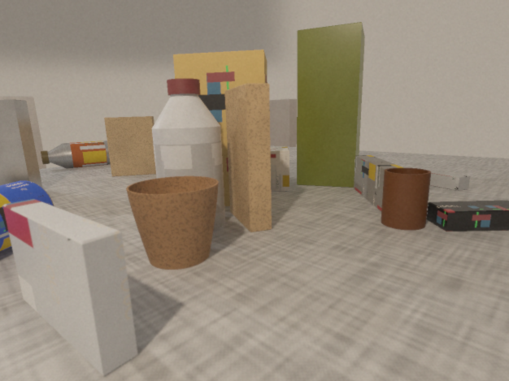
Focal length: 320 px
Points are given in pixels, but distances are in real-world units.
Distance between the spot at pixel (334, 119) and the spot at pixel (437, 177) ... 0.166m
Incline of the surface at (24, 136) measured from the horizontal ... 89°
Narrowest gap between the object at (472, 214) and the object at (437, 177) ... 0.118m
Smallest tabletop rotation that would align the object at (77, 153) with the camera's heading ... 59°
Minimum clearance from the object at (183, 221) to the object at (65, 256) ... 0.049m
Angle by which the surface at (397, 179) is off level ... 90°
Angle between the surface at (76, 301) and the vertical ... 0°
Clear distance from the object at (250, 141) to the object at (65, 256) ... 0.154m
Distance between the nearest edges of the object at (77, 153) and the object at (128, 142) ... 0.132m
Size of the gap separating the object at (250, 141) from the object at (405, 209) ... 0.108m
